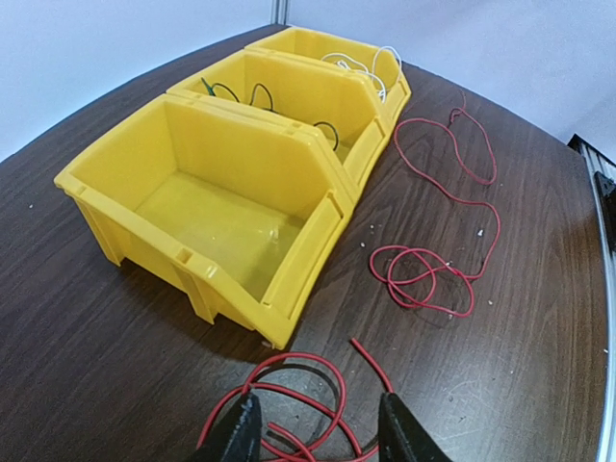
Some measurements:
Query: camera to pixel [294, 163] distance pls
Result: 21.9 cm
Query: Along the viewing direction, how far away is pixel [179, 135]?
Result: 24.5 cm
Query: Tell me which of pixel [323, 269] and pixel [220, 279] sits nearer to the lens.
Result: pixel [220, 279]
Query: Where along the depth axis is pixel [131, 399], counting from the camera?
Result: 16.4 cm
